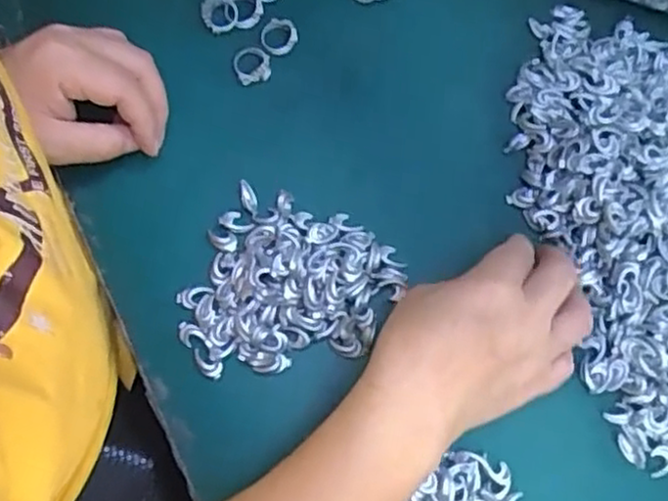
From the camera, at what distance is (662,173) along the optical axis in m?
0.408

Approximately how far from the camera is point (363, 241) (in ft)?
1.361

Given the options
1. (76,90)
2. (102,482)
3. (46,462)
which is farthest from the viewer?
(102,482)

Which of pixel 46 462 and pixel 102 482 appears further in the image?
pixel 102 482

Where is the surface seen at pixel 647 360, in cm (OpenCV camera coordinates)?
(17.5, 6.1, 39.8)

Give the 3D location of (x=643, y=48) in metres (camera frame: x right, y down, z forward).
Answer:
(0.194, -0.127, 0.447)

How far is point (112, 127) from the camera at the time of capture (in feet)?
1.316

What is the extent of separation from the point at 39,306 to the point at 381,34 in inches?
11.17

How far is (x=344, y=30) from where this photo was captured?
46.1 cm

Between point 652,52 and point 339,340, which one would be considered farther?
point 652,52

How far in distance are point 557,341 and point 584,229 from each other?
0.078 m

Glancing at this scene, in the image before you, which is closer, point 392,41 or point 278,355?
point 278,355

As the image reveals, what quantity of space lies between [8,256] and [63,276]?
0.031 metres

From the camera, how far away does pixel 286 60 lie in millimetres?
447

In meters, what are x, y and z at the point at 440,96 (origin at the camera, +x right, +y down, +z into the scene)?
(0.068, -0.098, 0.454)

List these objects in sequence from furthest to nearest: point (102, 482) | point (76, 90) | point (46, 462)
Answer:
point (102, 482), point (76, 90), point (46, 462)

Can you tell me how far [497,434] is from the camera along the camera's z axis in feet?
1.298

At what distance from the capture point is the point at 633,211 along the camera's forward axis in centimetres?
39.8

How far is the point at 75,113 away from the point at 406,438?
246 mm

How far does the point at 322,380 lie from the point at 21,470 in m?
0.182

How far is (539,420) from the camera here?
399mm

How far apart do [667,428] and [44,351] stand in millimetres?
326

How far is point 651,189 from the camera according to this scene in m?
0.403
